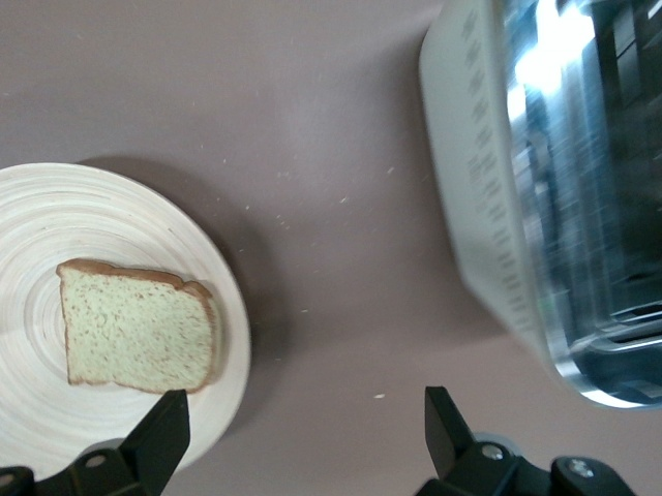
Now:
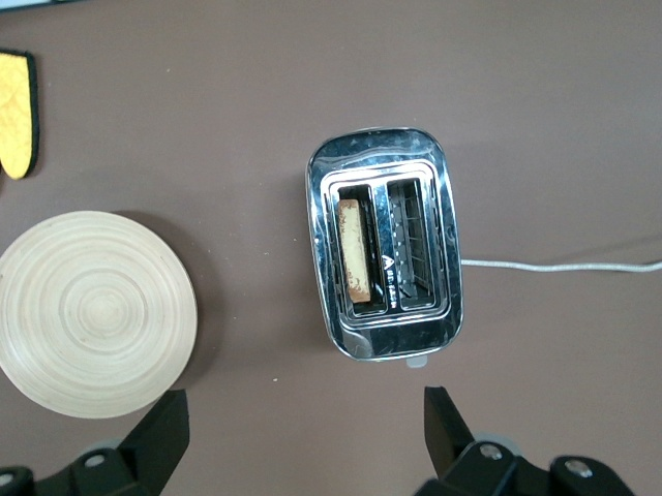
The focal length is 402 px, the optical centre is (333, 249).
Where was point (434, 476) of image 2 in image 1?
on the gripper
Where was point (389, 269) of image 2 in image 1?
out of view
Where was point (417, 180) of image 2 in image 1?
out of view
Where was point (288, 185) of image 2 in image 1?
[370, 72]
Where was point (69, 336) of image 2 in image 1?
[54, 367]
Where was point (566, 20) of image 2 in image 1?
out of view
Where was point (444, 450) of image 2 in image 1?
on the gripper
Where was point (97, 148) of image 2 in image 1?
[22, 49]
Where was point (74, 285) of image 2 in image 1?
[42, 291]
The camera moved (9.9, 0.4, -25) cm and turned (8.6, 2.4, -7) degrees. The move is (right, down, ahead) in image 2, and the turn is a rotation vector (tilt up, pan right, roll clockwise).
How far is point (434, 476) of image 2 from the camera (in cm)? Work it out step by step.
Match in image 1: it moves with the camera, so can't triangulate
Depth ≈ 62.7 cm
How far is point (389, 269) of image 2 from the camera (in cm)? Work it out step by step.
Match in image 1: out of view, so can't triangulate
Depth ≈ 42.4 cm
